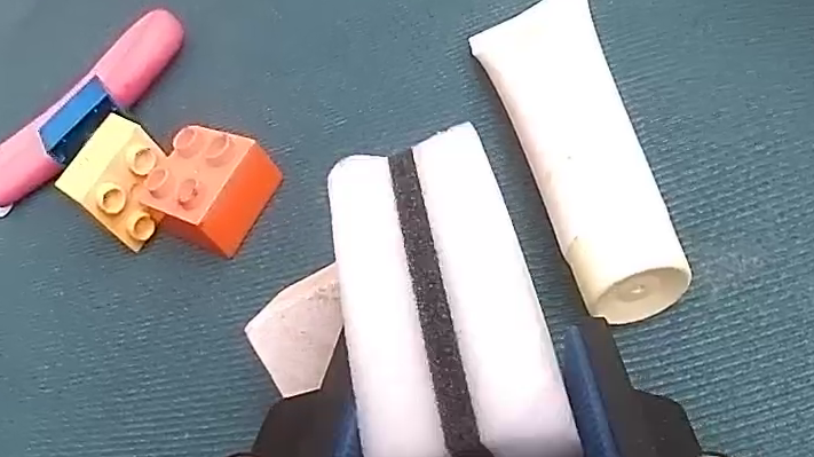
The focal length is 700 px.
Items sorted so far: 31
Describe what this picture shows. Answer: A gripper holds a white block with a dark stripe above a teal ridged surface, where a white squeeze tube, yellow and orange toy bricks, a pink and blue object and a pale angular piece are lying.
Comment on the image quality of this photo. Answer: It is brightly lit but a little soft and grainy, with the white areas looking washed out.
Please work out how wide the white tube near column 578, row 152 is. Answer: My estimate is 2.5 cm.
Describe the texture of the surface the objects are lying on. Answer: It is covered in fine parallel ridges.
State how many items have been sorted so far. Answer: 31 items
